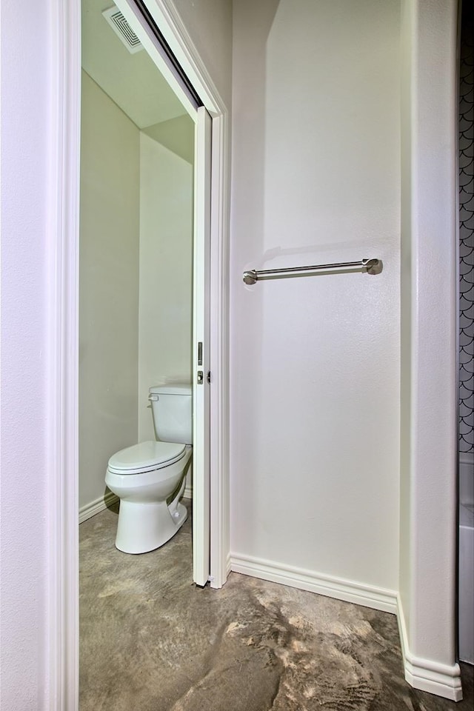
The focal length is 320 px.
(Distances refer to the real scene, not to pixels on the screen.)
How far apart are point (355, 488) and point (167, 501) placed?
0.92 metres

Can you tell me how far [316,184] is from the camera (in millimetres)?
1383

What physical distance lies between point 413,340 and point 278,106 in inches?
47.6

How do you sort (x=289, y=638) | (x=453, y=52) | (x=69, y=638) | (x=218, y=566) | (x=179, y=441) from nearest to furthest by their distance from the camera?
(x=69, y=638)
(x=453, y=52)
(x=289, y=638)
(x=218, y=566)
(x=179, y=441)

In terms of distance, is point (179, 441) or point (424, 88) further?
point (179, 441)

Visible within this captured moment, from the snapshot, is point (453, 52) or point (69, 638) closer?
point (69, 638)

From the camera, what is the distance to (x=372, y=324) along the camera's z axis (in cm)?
132

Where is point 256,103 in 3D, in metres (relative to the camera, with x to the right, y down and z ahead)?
(0.09, -1.15, 1.47)

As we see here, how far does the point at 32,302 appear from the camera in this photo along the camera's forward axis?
60 cm

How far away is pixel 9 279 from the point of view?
0.56 metres

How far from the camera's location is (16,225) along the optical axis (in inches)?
22.4

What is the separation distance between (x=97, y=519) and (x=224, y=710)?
0.77 metres

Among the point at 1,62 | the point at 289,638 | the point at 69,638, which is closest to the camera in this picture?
the point at 1,62

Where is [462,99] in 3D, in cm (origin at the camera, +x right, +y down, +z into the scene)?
(90, -102, 128)

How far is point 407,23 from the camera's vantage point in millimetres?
1103

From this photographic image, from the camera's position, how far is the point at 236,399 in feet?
4.99

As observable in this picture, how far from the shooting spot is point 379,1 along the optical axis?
50.9 inches

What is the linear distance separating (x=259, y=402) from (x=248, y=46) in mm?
1635

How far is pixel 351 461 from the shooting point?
1337mm

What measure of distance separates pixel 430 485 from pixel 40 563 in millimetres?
1027

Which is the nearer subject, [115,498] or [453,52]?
[453,52]

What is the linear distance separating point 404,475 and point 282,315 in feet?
2.56

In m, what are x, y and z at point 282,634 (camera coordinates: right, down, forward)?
(0.16, 1.00, 1.15)
